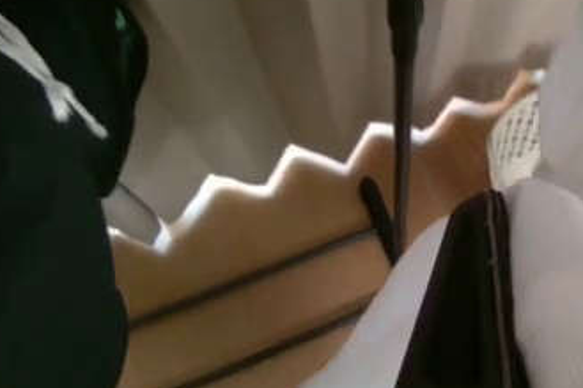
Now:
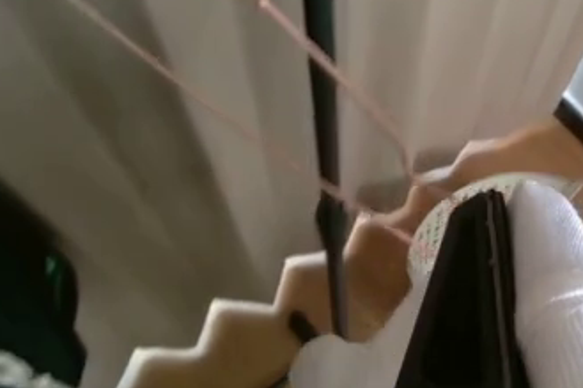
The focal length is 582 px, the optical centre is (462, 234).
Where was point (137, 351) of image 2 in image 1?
[210, 178]
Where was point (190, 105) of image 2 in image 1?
out of view
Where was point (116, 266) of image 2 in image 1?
[195, 63]
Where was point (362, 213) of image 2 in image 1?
[455, 98]
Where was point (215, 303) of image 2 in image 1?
[290, 149]
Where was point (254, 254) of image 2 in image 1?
[336, 107]
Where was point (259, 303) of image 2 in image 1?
[333, 160]
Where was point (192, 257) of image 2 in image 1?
[276, 89]
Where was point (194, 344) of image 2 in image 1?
[264, 183]
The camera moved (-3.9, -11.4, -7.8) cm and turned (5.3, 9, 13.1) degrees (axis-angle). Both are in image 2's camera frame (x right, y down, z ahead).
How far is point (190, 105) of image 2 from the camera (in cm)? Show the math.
Same point in image 1: out of view, so can't triangulate
Depth ≈ 72.7 cm
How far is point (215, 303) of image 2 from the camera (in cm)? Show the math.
Same point in image 1: (290, 149)
Lens distortion: small
Corrected for the turn = (290, 149) rotated by (-5.3, -9, -13.1) degrees = (177, 254)
Parallax in y = 254 − 303 = -49 px
Pixels from centre = 254 − 234 = 20 px
Depth = (focal length × move down − pixels from centre × move ahead) ÷ parallax = (582 × (-11.4) − 20 × (-7.8)) ÷ (-49) = (-6634.8 − (-156)) ÷ (-49) = -6478.8 ÷ (-49) = 132.2 cm
